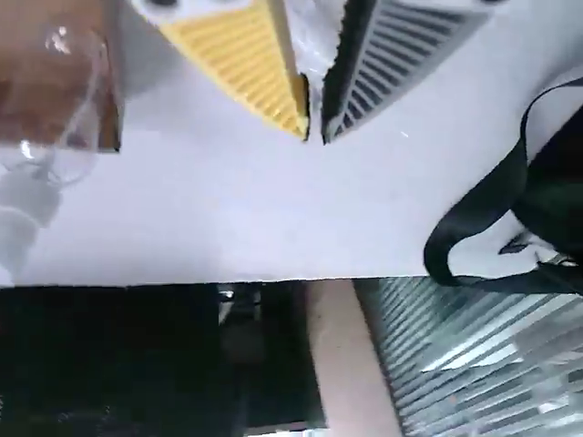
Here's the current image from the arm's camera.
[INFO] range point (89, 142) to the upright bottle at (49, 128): 1.8 cm
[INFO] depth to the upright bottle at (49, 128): 18.3 cm
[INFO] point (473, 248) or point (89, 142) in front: point (89, 142)
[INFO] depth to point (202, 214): 37.6 cm
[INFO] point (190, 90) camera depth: 27.2 cm
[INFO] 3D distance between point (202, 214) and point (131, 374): 28.1 cm
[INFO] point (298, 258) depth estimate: 46.3 cm
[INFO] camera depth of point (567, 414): 57.3 cm
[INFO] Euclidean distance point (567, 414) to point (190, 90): 65.3 cm
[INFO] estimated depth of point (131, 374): 52.8 cm
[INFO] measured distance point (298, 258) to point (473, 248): 22.4 cm
